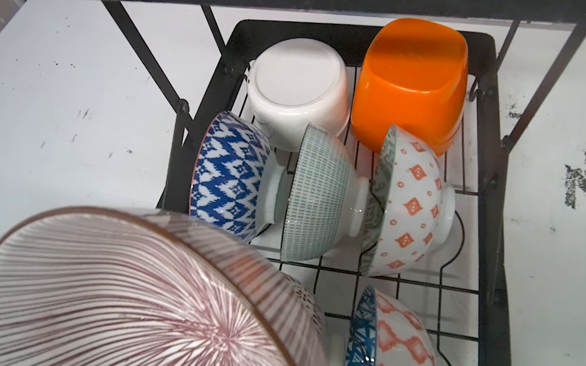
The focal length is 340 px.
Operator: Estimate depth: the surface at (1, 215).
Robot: 42.0 centimeters
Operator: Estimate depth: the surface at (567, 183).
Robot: 31.8 centimeters
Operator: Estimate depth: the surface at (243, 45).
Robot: 42.1 centimeters
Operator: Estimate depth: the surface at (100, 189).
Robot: 41.6 centimeters
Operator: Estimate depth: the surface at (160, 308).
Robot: 12.9 centimeters
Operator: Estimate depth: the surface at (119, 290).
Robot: 12.3 centimeters
